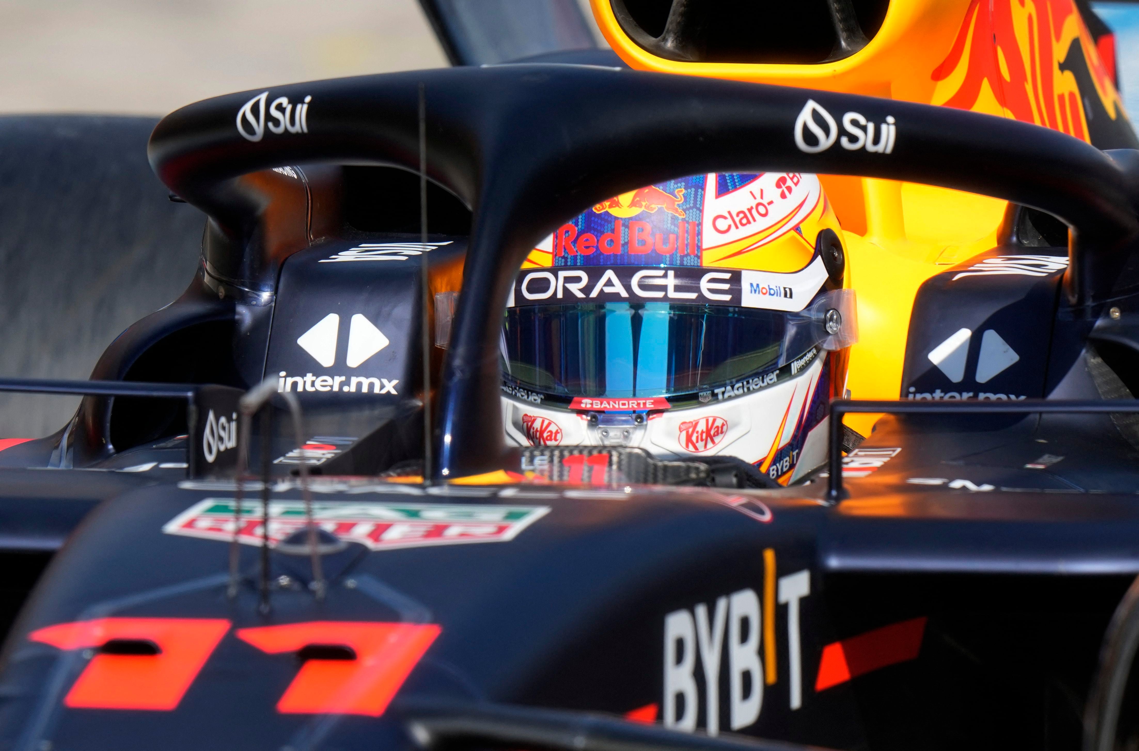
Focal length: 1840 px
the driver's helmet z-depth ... 1.44 m
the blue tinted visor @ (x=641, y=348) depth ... 1.44 m
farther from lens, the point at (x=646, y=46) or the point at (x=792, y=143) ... the point at (x=646, y=46)
